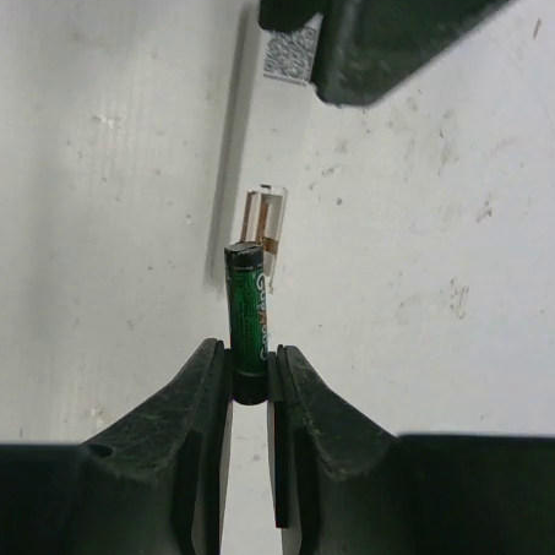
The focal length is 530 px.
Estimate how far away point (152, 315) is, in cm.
29.8
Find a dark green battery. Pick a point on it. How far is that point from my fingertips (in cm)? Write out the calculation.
Where the fingertips would meet: at (248, 350), depth: about 14.9 cm
Dark green battery: at (243, 255), depth: about 12.6 cm
Forward = object depth - fingertip depth = 12.6 - 14.9 = -2.3 cm
Right of the fingertips: about -0.1 cm
Down from the fingertips: about -2.5 cm
Straight-line distance = sqrt(forward^2 + right^2 + down^2) = sqrt((-2.3)^2 + (-0.1)^2 + (-2.5)^2) = 3.4 cm
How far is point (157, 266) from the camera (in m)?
0.291
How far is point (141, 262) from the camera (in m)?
0.286
